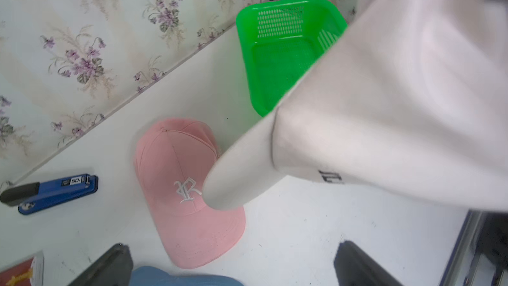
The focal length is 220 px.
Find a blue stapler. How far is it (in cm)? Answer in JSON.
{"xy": [35, 197], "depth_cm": 41.7}
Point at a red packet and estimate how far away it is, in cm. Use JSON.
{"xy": [18, 279], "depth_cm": 37.3}
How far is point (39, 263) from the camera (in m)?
0.389
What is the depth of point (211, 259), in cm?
35.0
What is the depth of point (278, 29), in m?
0.642
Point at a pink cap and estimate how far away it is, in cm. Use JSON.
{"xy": [176, 155], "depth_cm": 36.7}
